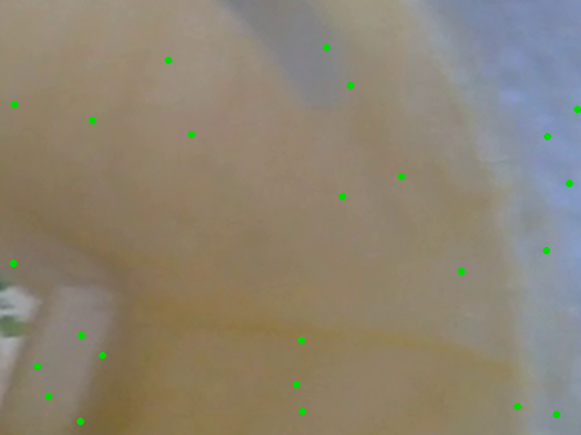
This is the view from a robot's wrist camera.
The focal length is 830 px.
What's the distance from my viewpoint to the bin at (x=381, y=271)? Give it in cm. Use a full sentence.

The z-distance from the camera to the bin at (x=381, y=271) is 19.4 centimetres.

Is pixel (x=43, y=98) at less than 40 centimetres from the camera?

Yep

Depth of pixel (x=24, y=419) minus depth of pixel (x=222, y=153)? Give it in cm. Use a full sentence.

The distance from the camera to pixel (x=24, y=419) exceeds that to pixel (x=222, y=153) by 6.5 centimetres.

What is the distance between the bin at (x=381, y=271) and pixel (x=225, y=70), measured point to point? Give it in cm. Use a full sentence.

The bin at (x=381, y=271) and pixel (x=225, y=70) sit about 7.6 centimetres from each other.

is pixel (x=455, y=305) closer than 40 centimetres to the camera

Yep

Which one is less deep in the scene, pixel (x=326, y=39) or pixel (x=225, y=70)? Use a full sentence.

Weighing pixel (x=326, y=39) against pixel (x=225, y=70) for camera distance, the nearer is pixel (x=326, y=39).

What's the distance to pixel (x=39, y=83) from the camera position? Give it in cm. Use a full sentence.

The distance from the camera to pixel (x=39, y=83) comes out to 27.7 centimetres.

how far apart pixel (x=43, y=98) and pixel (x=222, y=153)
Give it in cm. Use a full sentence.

From pixel (x=43, y=98) to pixel (x=222, y=153) it is 7.5 centimetres.

